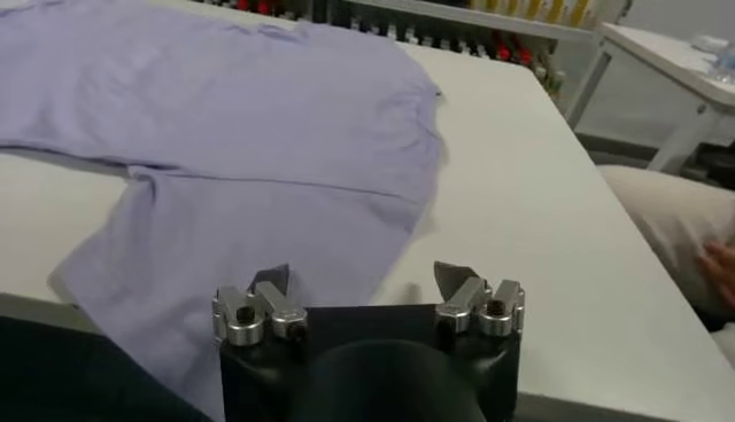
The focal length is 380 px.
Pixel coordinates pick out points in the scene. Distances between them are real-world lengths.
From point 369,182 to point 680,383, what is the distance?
245 millimetres

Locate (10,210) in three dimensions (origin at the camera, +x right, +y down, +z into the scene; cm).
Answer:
(-23.0, -0.3, 24.1)

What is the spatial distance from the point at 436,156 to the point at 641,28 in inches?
80.35

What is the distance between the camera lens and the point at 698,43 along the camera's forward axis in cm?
108.2

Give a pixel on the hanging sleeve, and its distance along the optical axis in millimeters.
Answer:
(172,298), 212 millimeters

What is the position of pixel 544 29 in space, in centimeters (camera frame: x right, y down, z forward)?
(59.3, -63.8, 129.4)

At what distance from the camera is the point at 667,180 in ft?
2.22

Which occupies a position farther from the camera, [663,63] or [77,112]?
[663,63]

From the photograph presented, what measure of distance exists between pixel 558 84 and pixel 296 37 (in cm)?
120.4

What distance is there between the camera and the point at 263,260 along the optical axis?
0.800 feet

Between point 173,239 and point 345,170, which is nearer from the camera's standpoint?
point 173,239

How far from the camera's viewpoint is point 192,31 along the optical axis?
1.723 feet

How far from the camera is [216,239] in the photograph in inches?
9.88

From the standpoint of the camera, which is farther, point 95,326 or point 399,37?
point 399,37

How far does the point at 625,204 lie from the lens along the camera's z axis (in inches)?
25.76

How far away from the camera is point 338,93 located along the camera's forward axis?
1.473 feet

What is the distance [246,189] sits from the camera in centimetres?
29.3

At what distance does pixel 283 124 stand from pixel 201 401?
26.6 centimetres
